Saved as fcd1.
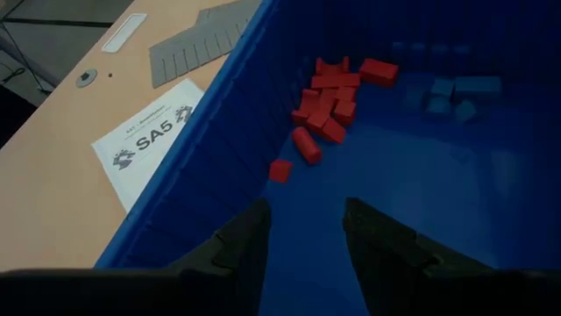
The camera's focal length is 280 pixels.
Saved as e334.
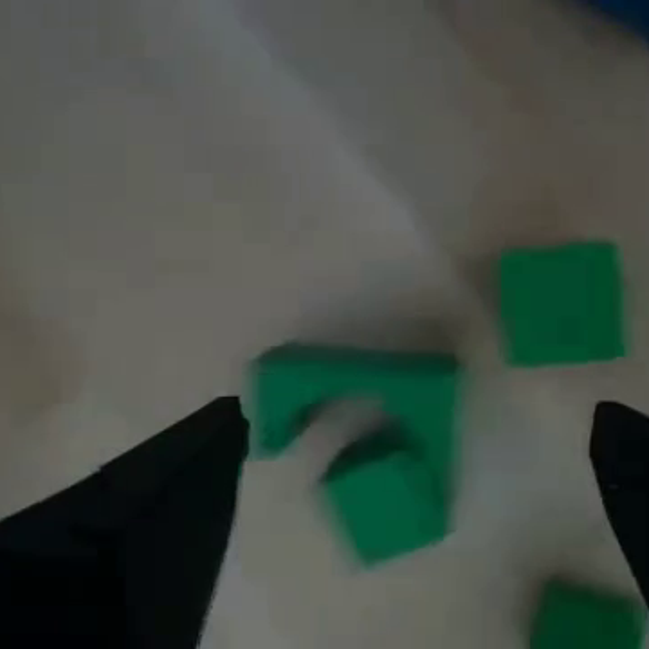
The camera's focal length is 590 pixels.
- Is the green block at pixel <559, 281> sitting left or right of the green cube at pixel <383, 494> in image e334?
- right
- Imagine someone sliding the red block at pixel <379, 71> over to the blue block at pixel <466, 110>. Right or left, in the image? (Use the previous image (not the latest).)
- right
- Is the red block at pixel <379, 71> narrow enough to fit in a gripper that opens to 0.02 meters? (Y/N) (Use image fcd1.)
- N
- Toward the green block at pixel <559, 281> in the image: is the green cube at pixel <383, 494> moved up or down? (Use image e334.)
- up
